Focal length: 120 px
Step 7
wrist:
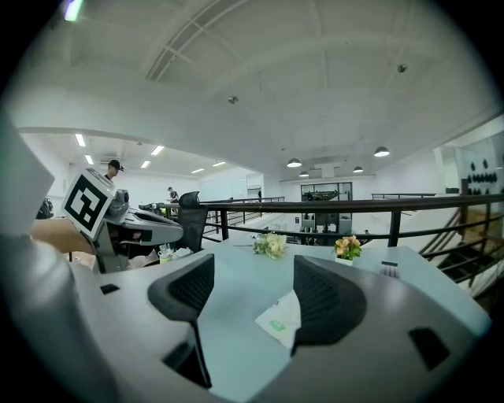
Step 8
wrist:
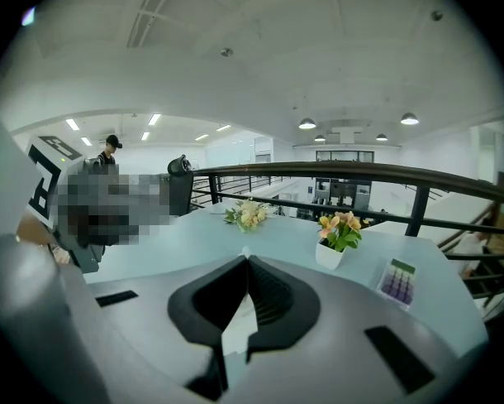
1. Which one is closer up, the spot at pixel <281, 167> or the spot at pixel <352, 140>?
the spot at pixel <281, 167>
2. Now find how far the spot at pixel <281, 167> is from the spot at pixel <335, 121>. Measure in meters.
about 5.63 metres
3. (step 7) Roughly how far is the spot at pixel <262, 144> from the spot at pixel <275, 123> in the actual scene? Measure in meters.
about 1.09 metres
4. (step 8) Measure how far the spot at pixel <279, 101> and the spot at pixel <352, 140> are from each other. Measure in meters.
about 3.49 metres
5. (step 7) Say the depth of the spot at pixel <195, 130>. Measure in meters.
about 2.36 metres
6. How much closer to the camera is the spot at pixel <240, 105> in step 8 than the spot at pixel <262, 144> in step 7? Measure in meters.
1.43 metres
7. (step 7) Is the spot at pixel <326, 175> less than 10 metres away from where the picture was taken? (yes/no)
yes
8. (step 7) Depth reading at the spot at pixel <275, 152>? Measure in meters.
about 4.87 metres
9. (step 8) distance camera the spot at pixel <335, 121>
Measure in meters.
about 3.99 metres
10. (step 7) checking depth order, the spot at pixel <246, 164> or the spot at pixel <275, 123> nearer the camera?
the spot at pixel <275, 123>
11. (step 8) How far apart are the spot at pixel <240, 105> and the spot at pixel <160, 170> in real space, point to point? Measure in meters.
about 4.35 metres
